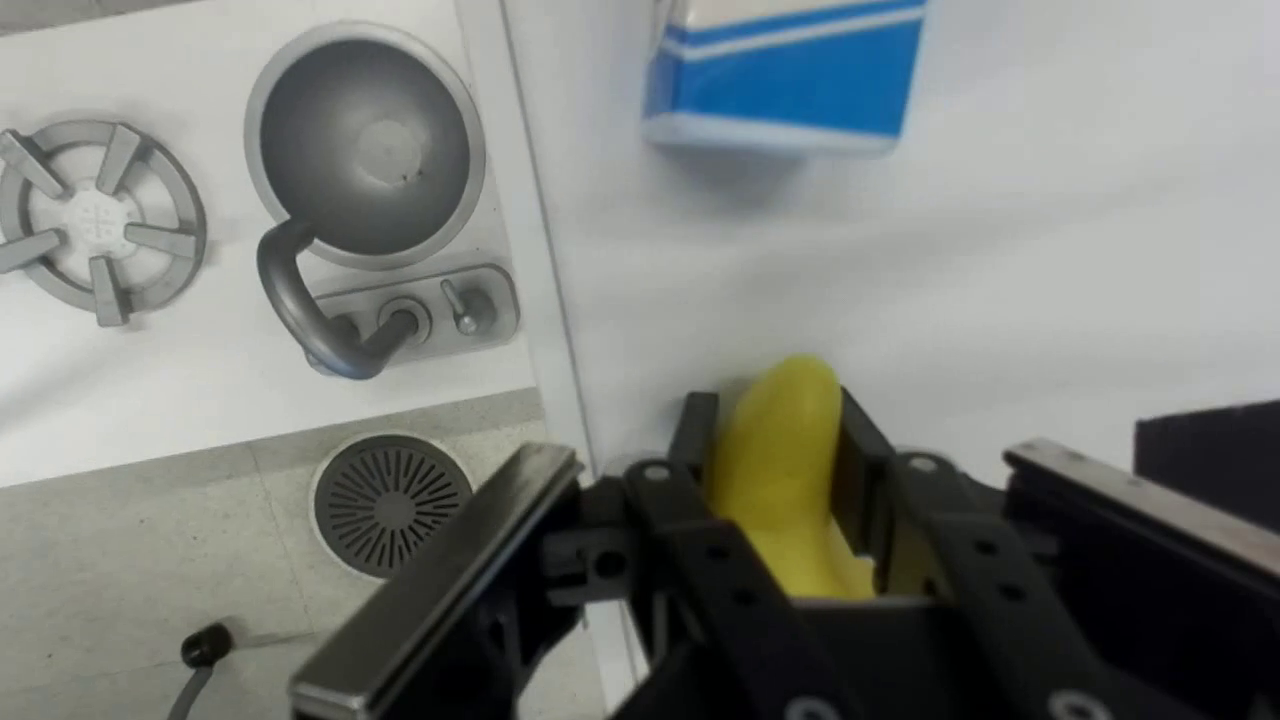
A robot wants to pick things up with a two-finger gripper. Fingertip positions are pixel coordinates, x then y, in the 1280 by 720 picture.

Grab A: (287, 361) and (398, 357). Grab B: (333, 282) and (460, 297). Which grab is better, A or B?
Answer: A

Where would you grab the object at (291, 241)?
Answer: [[277, 335], [371, 301]]

